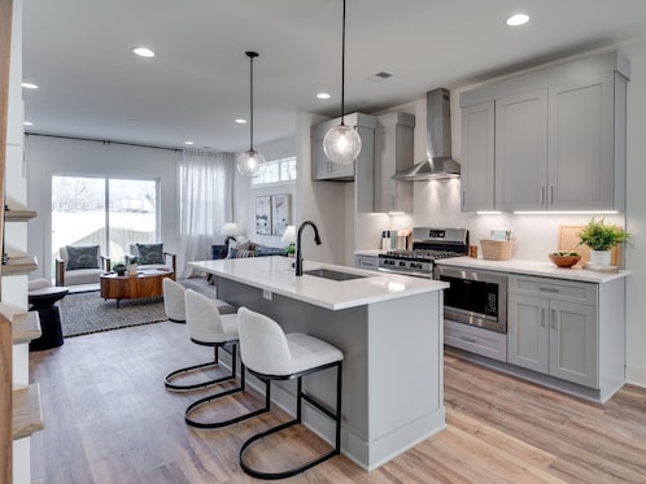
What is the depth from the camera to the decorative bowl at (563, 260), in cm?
342.2
